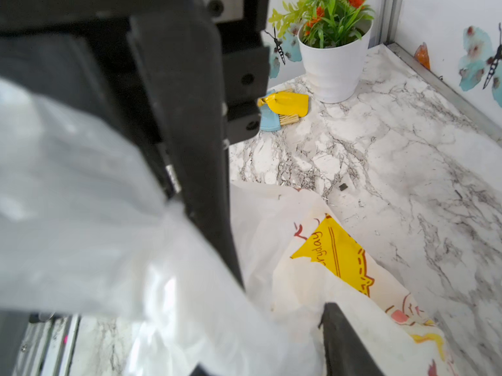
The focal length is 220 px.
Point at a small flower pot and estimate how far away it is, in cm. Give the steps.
Location: (334, 65)
Edge pixels: (304, 67), (364, 60)
Size in the image = √((364 - 304)² + (67 - 60)²) = 60 px
Physical size ≈ 10.8 cm
Distance from the camera = focal length · physical size / size in the image = 220 · 10.8 / 60 = 39.6 cm
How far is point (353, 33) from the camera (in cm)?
35.1
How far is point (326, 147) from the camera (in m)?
0.402
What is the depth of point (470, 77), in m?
0.391
